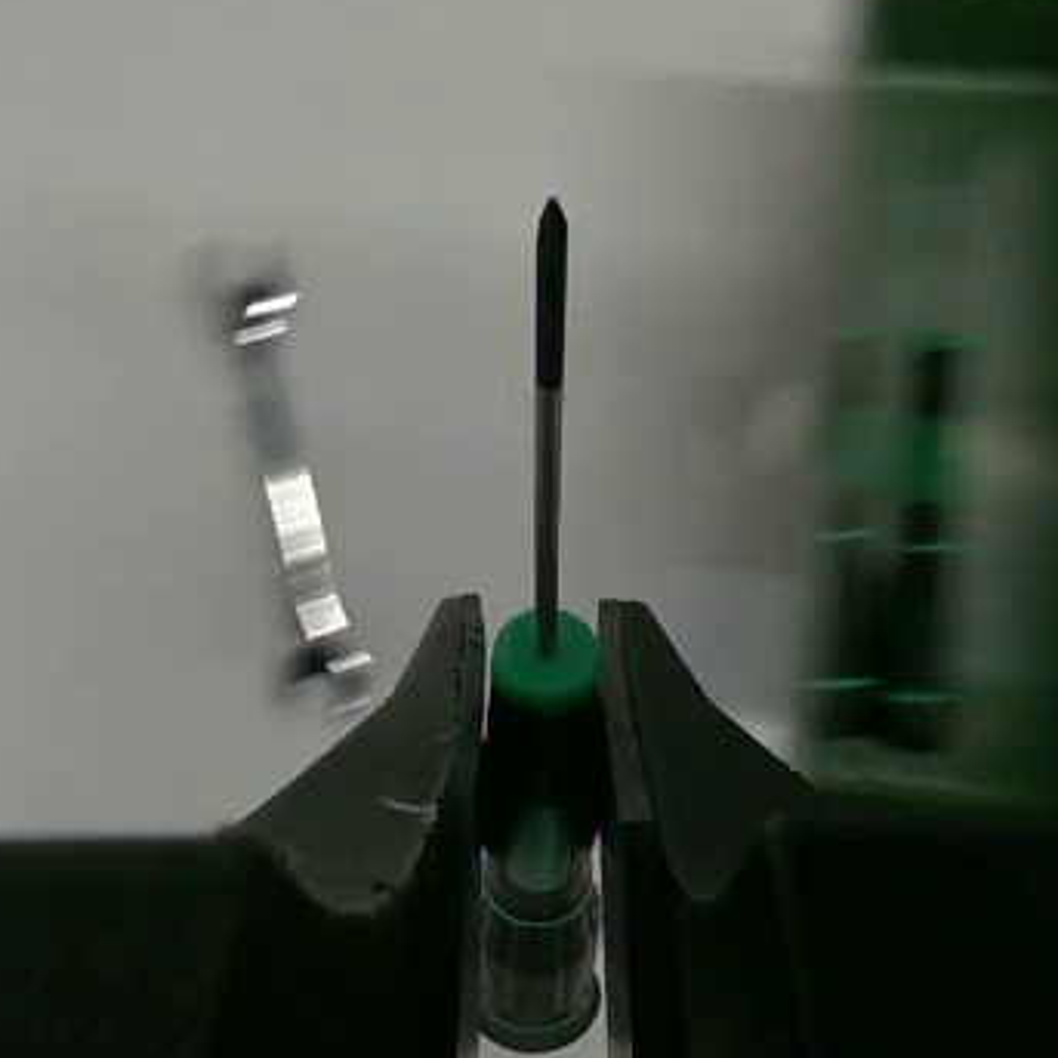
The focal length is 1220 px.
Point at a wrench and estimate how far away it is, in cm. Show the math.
Pixel: (251, 309)
Edge pixels: (247, 279), (339, 714)
Span in pixels = sqrt((339 - 247)**2 + (714 - 279)**2) = 445 px
Physical span ~ 14.4 cm
Depth = focal length * physical span / span in pixels = 1220 * 14.4 / 445 = 39.5 cm
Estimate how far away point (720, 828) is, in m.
0.08
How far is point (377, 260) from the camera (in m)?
0.39
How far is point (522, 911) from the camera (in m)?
0.12
